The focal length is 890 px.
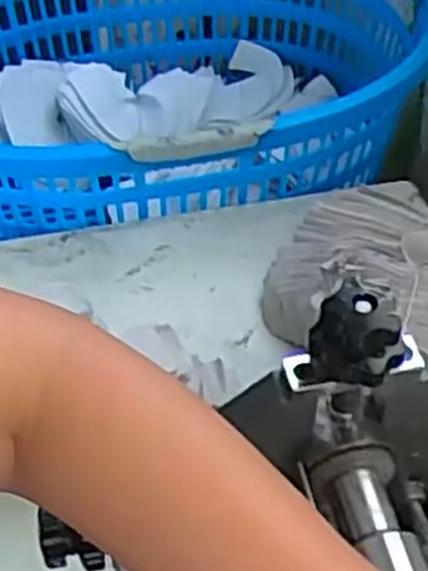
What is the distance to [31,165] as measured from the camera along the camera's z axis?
843 mm

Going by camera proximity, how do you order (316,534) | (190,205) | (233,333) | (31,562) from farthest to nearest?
1. (190,205)
2. (233,333)
3. (31,562)
4. (316,534)

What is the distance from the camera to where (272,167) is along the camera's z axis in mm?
922

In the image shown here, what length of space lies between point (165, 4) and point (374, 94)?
508mm

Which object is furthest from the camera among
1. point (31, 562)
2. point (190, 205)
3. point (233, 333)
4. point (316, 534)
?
point (190, 205)

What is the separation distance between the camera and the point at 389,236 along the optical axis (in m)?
0.819

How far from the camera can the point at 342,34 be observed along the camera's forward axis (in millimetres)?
1250

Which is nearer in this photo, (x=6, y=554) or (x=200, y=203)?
(x=6, y=554)

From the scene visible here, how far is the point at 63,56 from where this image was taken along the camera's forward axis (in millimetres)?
1282

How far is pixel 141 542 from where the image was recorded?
0.357 meters

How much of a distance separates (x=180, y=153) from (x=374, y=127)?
24.9cm

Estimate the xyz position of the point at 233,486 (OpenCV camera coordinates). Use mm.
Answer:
(8, 80, 356)

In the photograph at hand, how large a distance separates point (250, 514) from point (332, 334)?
0.336 ft

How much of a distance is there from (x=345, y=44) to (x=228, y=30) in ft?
0.584

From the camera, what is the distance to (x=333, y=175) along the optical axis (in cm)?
102.0

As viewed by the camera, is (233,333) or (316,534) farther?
(233,333)

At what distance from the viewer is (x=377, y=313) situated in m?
0.407

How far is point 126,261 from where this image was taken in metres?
0.900

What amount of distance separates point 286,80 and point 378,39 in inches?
5.51

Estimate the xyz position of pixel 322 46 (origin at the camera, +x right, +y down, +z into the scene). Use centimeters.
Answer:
(15.5, -34.2, 127.3)

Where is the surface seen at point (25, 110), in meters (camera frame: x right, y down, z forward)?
(-0.260, -0.242, 1.236)

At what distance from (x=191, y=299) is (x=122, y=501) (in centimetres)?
51.9
